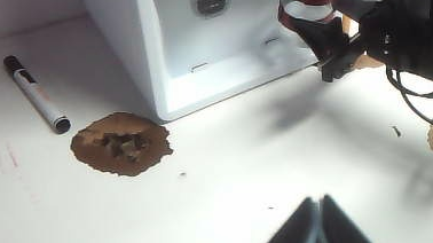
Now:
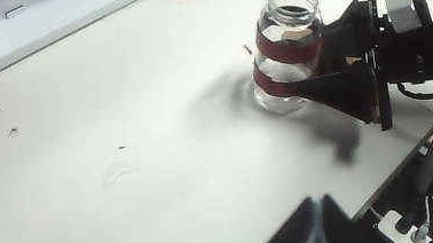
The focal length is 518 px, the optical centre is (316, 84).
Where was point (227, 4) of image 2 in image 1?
[382, 83]
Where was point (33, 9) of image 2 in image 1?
[215, 67]
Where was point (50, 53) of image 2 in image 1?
[222, 108]
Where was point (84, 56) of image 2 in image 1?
[249, 115]
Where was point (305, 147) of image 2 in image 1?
out of view
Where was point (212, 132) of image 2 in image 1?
[354, 210]
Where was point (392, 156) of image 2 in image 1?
out of view
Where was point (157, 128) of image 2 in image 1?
[304, 196]
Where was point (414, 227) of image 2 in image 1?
out of view
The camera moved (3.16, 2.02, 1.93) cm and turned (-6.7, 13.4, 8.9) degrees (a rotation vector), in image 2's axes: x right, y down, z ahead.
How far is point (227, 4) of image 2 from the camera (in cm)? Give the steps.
Match in image 1: (382, 83)
Lens distortion: small
Without the rotation = (382, 83) rotated by (6.7, -13.4, -8.9) degrees = (255, 21)
Parallax in x = 255 − 227 = 28 px
Pixels from centre = 255 − 316 = -61 px
Depth = (focal length × move right − pixels from centre × move ahead) / parallax = (518 × 3.16 − (-61) × 1.93) / 28 = (1636.88 − (-117.73)) / 28 = 1754.61 / 28 = 62.7 cm
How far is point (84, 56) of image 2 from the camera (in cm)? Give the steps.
Match in image 1: (249, 115)
Lens distortion: small
Without the rotation = (249, 115) rotated by (6.7, -13.4, -8.9) degrees = (121, 75)
Parallax in x = 121 − 84 = 37 px
Pixels from centre = 121 − 316 = -195 px
Depth = (focal length × move right − pixels from centre × move ahead) / parallax = (518 × 3.16 − (-195) × 1.93) / 37 = (1636.88 − (-376.35)) / 37 = 2013.23 / 37 = 54.4 cm
